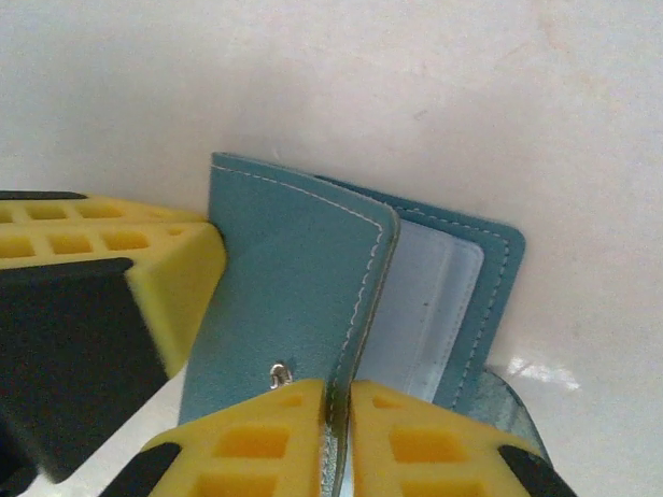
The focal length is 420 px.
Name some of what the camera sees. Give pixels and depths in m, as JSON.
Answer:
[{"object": "bench", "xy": [312, 66], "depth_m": 0.113}, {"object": "card holder", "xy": [301, 281], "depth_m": 0.114}]

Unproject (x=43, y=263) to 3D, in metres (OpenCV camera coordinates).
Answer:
(-0.059, 0.003, 0.086)

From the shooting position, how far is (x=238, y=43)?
117 mm

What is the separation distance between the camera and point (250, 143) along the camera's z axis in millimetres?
123

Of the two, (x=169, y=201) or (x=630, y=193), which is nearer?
(x=630, y=193)

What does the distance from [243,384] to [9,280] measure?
2.88 inches

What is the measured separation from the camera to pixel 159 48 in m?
0.125

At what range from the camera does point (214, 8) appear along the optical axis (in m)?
0.117

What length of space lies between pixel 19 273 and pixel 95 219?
0.033 metres

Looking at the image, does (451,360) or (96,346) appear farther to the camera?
(451,360)

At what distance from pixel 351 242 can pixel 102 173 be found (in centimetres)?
9.3

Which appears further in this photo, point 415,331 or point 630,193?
point 415,331

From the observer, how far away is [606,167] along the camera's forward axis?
0.098 meters

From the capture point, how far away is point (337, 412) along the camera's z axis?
101 millimetres

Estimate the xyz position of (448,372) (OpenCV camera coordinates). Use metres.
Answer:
(0.033, 0.035, 0.119)

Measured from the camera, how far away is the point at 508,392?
11.6cm

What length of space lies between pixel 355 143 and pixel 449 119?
0.025 meters

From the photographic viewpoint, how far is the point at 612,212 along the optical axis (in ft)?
0.326
